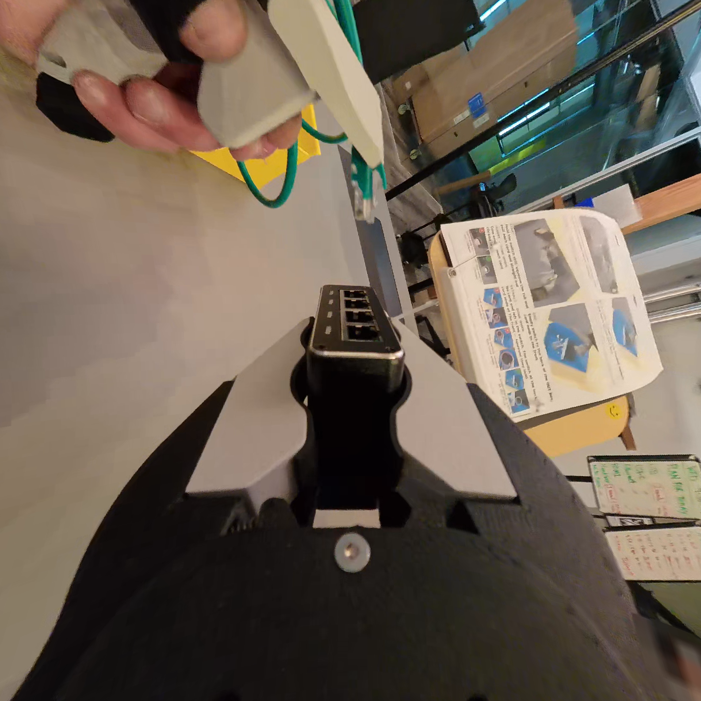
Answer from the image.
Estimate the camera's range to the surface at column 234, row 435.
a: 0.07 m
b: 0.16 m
a
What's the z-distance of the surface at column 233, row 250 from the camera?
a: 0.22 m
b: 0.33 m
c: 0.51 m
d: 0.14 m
b
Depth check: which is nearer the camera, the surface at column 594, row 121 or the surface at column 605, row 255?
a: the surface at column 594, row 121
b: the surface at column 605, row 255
b
